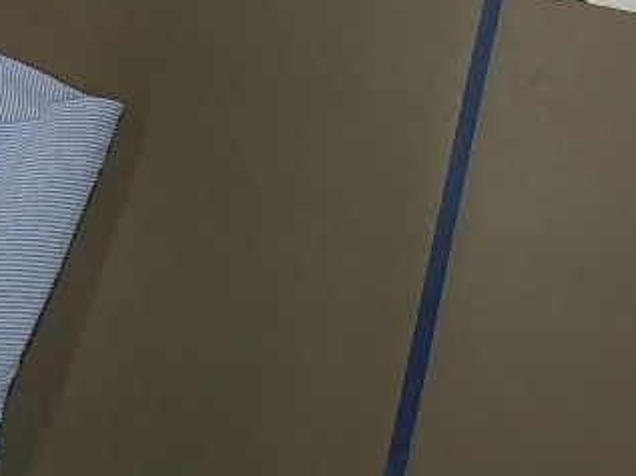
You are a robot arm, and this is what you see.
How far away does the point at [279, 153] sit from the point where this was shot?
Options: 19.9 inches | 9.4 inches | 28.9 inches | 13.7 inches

19.9 inches

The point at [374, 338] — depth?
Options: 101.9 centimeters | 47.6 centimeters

47.6 centimeters

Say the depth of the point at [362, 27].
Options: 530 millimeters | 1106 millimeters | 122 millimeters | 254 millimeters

530 millimeters

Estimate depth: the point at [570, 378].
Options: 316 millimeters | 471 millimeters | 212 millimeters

471 millimeters

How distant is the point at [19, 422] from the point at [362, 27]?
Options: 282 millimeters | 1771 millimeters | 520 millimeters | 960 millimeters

282 millimeters

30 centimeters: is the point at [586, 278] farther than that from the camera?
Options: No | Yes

Yes

